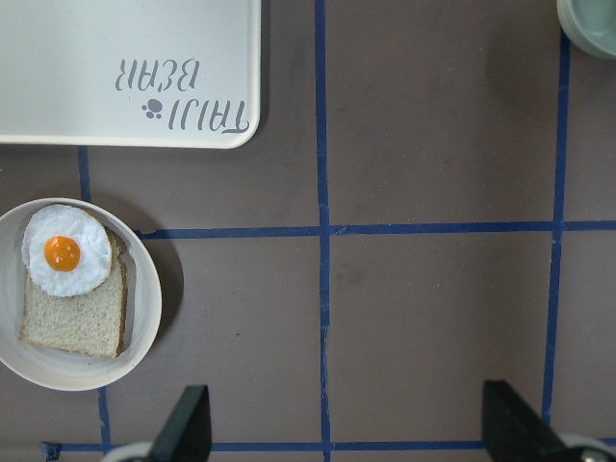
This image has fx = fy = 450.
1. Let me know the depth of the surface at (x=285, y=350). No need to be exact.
48 centimetres
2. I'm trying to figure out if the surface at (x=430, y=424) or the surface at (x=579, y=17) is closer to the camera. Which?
the surface at (x=579, y=17)
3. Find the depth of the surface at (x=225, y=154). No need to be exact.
45 centimetres
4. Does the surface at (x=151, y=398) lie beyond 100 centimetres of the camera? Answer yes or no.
no
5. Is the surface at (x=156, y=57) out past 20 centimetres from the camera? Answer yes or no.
yes
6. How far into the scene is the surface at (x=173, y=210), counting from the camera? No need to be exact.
46 centimetres
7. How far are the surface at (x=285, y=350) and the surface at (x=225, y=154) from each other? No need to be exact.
22 centimetres
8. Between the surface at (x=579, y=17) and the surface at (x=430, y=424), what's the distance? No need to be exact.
43 centimetres
